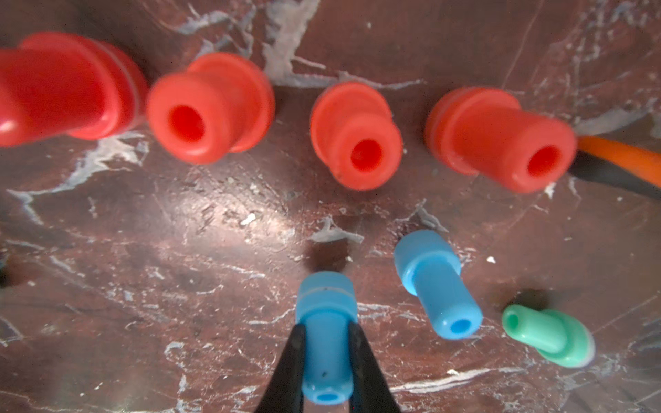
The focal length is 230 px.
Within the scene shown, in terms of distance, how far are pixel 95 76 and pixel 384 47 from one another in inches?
3.30

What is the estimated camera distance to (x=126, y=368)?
0.151m

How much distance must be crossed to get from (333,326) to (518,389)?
0.207 meters

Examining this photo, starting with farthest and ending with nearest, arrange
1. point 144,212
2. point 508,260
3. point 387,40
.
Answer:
point 508,260
point 144,212
point 387,40

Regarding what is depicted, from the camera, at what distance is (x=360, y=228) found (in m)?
0.109

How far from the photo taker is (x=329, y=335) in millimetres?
84

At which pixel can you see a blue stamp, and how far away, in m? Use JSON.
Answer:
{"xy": [325, 297], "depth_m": 0.093}

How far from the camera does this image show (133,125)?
77mm

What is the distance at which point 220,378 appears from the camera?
162 mm

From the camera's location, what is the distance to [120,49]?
0.240 feet

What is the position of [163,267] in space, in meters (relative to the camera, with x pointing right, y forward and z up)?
(-0.080, 0.115, -0.030)

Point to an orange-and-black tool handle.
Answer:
(619, 161)

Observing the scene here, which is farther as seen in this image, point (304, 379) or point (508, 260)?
point (508, 260)

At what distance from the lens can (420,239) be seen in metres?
0.106

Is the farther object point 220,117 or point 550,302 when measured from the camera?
point 550,302

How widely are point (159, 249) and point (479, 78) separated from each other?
0.150m

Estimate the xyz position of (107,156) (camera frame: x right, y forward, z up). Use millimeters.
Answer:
(-84, 89, 17)

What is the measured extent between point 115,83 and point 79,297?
0.119 m

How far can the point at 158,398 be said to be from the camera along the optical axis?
0.170 meters
